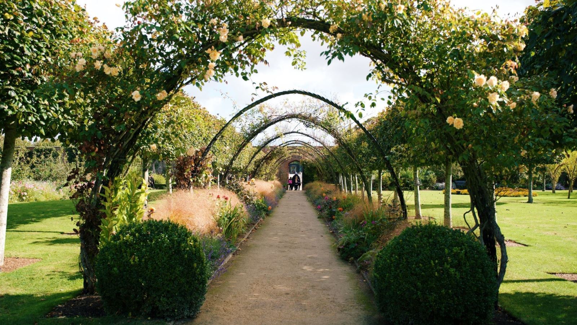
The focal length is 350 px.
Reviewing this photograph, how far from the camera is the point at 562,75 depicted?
3766 millimetres

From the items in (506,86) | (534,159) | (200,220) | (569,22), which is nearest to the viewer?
(506,86)

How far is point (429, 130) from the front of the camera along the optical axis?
3.98 meters

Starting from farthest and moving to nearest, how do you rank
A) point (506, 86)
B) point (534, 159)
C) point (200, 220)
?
point (200, 220) > point (534, 159) > point (506, 86)

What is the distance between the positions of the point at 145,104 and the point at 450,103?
3.41 m

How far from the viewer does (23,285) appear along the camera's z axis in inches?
173

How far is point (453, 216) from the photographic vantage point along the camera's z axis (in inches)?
424

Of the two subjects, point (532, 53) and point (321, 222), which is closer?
point (532, 53)

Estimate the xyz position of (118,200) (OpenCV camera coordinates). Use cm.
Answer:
(-203, 45, 414)

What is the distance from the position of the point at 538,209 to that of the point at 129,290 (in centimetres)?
1699

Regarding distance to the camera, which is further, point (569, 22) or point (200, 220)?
point (200, 220)

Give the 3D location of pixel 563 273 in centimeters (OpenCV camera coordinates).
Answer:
(441, 177, 556)

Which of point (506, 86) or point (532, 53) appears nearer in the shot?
point (506, 86)

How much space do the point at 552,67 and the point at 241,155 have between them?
1175cm

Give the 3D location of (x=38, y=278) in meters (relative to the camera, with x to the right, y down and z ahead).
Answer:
(-3.41, 1.57, 4.73)

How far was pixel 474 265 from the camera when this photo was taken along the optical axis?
3.02 m

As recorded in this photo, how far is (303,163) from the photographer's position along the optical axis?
109ft

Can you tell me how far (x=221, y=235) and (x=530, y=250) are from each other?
6.20 metres

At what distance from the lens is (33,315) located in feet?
11.2

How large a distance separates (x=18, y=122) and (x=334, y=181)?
1887 centimetres

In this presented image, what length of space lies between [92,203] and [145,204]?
1.36 meters

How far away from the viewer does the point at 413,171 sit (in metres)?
9.54

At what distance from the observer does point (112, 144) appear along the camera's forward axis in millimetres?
4176
